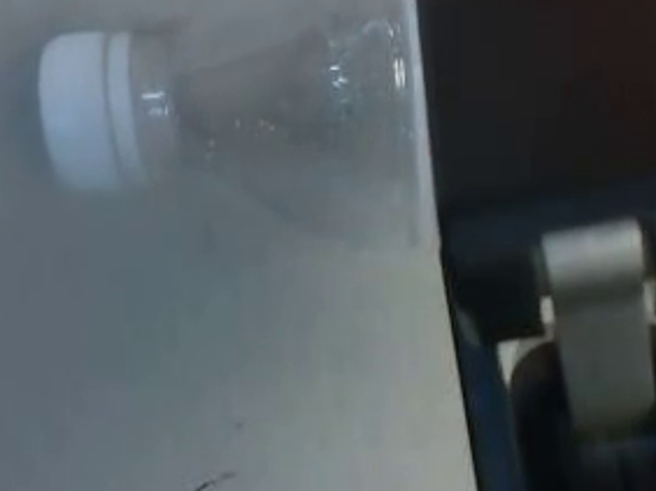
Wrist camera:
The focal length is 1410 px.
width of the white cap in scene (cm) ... 2.5
